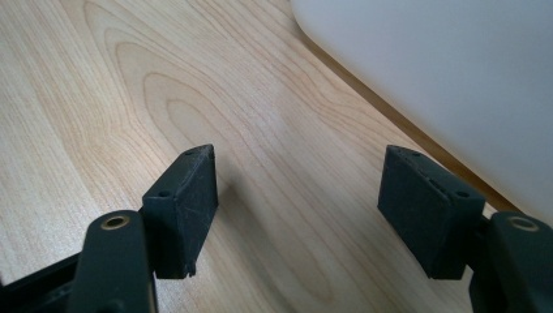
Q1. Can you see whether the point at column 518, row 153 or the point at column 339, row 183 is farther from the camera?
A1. The point at column 339, row 183 lies farther out.

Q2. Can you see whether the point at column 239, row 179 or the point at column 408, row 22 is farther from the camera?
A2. The point at column 239, row 179 lies farther out.

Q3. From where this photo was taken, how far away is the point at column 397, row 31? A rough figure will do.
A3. 0.09m or so.

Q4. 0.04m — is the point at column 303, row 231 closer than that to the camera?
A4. Nope.

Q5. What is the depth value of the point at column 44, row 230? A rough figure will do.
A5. The point at column 44, row 230 sits about 0.10m away.

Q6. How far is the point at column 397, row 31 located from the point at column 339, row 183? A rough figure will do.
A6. approx 0.06m

